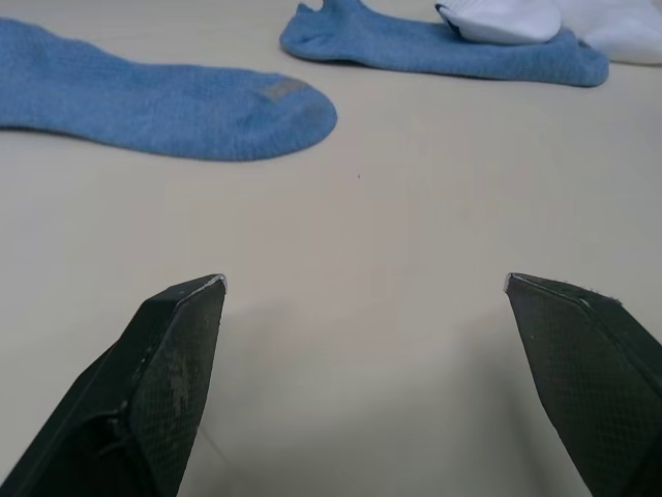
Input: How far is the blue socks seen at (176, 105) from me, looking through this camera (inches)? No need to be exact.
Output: 8
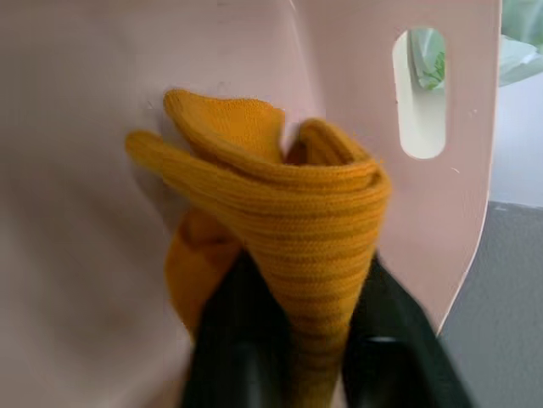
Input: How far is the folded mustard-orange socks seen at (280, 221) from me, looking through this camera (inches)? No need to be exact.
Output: 2
